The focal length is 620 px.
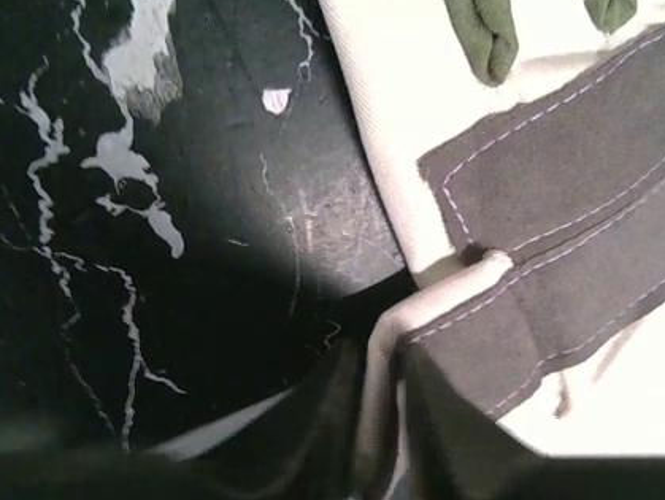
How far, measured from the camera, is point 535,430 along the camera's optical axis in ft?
0.573

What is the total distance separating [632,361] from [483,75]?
10.8 cm

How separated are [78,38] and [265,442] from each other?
0.237 feet

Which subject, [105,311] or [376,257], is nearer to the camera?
[105,311]

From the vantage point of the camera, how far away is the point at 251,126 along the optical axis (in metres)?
0.123

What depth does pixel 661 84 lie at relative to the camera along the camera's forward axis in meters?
0.147

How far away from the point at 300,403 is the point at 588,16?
0.341 feet

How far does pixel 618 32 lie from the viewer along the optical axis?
0.139 m

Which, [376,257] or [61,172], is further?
[376,257]

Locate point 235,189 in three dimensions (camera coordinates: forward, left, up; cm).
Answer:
(12.6, 1.9, 1.2)

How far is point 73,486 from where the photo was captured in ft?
0.112

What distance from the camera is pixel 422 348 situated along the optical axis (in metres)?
0.137

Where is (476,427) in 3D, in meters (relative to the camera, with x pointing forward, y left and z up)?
(0.089, -0.021, -0.026)

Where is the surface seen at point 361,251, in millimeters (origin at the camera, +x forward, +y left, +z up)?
(143, -7, -1)

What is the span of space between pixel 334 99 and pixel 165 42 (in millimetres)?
34

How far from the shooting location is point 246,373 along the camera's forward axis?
0.465 feet

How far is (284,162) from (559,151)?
0.212 ft

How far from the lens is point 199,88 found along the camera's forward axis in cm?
11.7

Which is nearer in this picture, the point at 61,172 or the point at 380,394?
the point at 61,172

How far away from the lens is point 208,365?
0.137 meters

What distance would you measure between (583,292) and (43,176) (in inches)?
5.11
